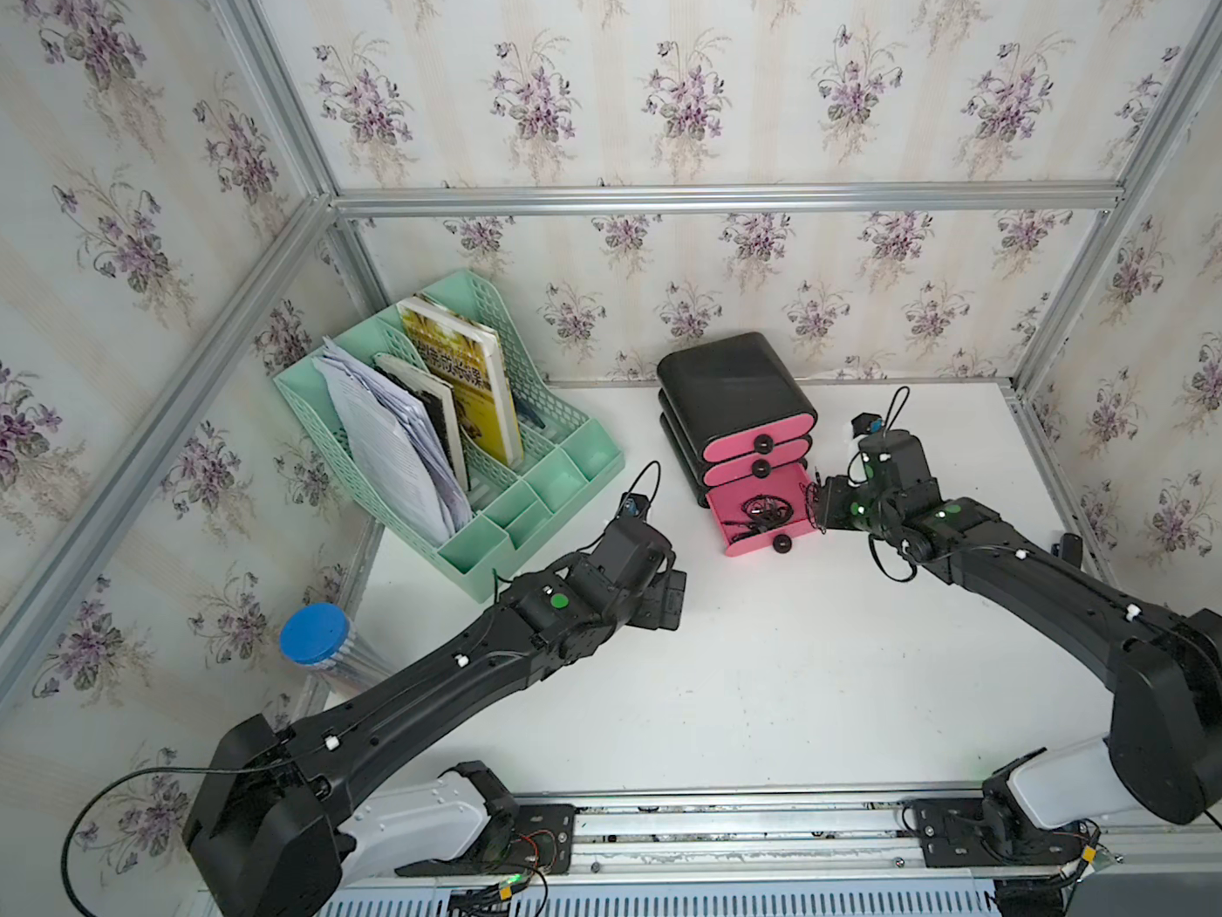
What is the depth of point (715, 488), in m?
1.013
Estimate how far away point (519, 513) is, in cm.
97.6
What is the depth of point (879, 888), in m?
0.723
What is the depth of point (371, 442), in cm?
92.8
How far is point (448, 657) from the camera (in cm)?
49.3
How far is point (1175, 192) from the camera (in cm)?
89.9
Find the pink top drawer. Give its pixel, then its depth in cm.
(727, 448), 93.0 cm
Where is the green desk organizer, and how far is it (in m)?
(447, 422), 0.954 m
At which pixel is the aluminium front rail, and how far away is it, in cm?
(810, 874), 73.2 cm
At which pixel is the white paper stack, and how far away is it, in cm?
(407, 465), 86.2 cm
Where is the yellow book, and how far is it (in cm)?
(471, 355), 92.2 cm
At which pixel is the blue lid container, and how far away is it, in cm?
(329, 645), 70.2 cm
